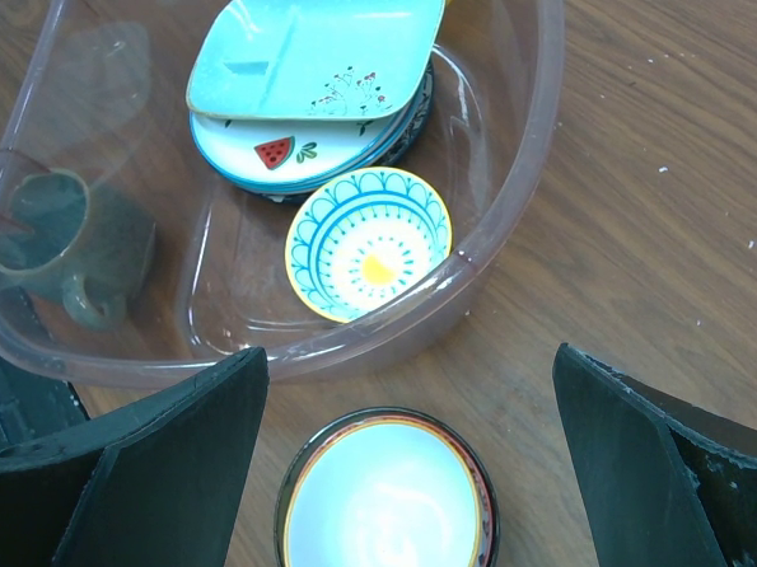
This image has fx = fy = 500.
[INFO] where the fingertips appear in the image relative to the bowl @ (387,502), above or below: above
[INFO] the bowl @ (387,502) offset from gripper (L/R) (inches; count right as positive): -0.6
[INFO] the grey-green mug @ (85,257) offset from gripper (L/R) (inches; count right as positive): -9.6
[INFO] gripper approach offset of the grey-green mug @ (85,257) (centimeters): 17.9
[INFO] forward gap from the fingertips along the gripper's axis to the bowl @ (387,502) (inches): 0.6
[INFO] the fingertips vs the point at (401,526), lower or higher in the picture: higher
